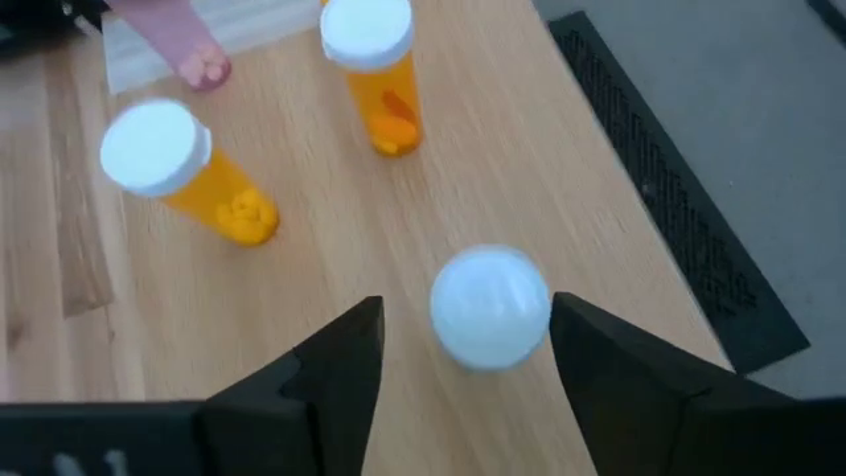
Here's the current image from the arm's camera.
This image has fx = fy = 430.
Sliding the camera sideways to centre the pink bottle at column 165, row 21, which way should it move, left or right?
Left.

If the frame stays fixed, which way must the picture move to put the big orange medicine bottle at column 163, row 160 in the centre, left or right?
Right.

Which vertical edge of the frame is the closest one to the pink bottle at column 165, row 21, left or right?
Left.

